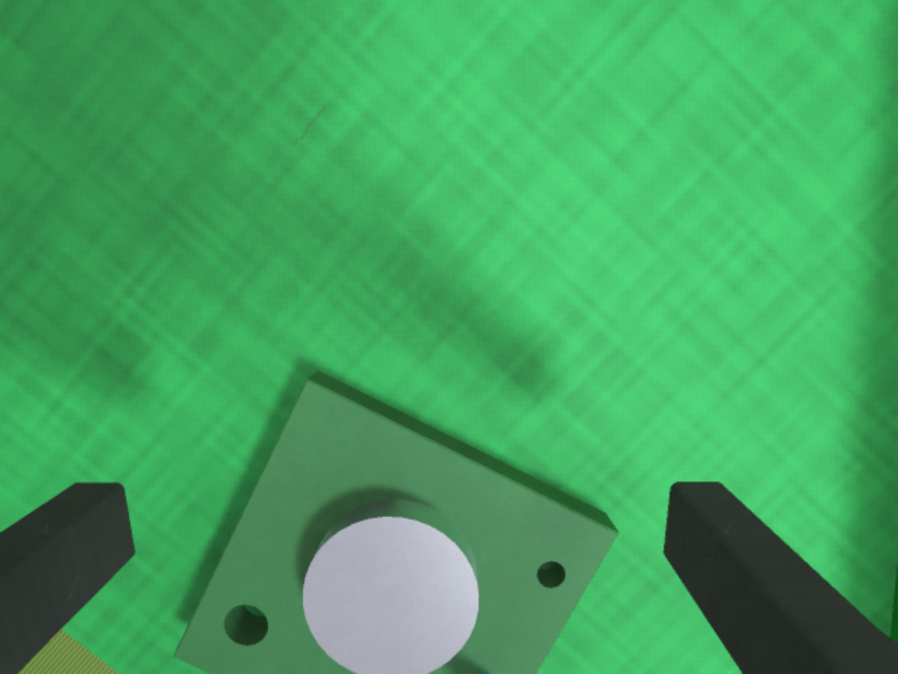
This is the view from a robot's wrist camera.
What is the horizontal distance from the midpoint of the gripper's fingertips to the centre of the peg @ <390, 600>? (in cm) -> 3.4 cm
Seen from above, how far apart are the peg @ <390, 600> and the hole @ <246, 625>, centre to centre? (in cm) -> 4.2 cm
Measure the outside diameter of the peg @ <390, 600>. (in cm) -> 4.2 cm
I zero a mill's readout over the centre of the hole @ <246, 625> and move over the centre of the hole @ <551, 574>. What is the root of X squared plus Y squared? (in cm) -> 8.1 cm
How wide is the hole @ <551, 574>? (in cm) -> 0.7 cm
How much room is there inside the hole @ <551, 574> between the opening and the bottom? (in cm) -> 0.8 cm
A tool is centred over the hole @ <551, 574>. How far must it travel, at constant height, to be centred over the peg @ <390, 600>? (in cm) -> 4.0 cm
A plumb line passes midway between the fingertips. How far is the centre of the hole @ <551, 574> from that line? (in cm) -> 4.9 cm
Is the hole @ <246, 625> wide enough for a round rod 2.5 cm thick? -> No
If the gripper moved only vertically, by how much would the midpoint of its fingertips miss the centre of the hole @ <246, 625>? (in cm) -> 6.5 cm
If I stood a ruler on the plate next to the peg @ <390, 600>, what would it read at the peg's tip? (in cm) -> 0.9 cm
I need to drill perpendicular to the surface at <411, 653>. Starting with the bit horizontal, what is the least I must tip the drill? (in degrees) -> 90 deg
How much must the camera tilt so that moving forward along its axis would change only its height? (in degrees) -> 7 deg
